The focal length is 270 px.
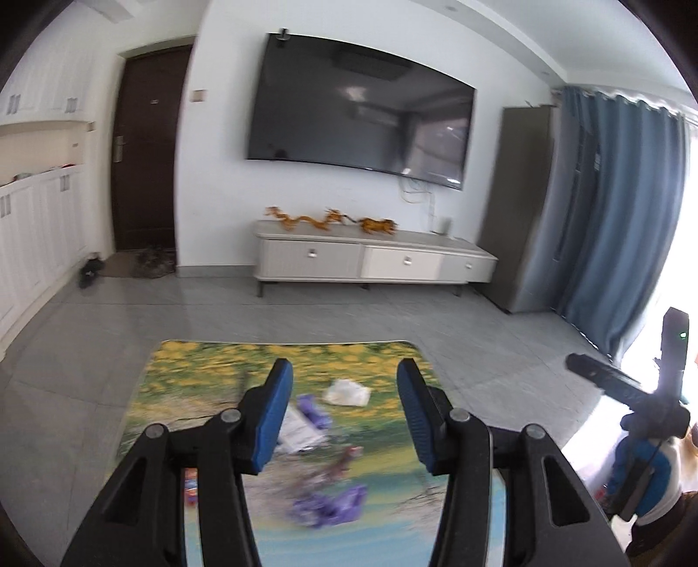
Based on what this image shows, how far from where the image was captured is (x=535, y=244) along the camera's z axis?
1.594m

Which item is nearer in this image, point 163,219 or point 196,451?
point 196,451

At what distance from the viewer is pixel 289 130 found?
4.501 feet

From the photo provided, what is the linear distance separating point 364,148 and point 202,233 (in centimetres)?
121.3

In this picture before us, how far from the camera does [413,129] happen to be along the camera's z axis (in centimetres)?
155.2

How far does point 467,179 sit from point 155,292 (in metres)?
2.479

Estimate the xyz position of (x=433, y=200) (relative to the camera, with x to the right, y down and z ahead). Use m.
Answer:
(0.687, -0.724, 1.917)

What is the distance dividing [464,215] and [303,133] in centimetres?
145.1

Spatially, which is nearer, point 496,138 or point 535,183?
point 535,183

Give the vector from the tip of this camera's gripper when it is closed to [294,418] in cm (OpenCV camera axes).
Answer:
(-7.4, 14.8, 22.9)

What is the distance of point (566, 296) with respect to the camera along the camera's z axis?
6.397ft

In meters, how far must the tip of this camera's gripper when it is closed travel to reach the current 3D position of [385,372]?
0.424

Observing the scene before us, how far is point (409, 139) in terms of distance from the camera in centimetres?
158.4

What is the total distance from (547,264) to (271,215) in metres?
2.132

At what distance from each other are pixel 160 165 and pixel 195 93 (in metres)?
0.902

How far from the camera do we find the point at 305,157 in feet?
4.873

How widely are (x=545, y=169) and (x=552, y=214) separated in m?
0.345

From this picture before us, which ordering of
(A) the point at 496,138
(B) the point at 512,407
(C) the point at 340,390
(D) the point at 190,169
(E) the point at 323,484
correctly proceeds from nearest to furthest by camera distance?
(E) the point at 323,484 < (C) the point at 340,390 < (B) the point at 512,407 < (D) the point at 190,169 < (A) the point at 496,138

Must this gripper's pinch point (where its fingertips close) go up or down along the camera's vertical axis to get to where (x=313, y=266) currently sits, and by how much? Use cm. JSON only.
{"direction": "up", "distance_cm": 20.2}

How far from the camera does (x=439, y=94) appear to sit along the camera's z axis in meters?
1.447

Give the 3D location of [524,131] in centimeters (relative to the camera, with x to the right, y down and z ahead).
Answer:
(143.7, -130.1, 149.2)

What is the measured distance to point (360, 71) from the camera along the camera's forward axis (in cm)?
128.0

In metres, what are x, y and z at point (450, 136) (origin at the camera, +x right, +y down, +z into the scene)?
(0.776, -1.163, 1.624)

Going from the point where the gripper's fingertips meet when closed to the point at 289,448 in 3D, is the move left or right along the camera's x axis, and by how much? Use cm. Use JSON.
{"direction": "left", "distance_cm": 7.4}

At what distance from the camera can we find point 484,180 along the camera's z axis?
76.27 inches

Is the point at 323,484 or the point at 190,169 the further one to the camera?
the point at 190,169

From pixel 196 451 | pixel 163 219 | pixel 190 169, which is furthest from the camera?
pixel 163 219
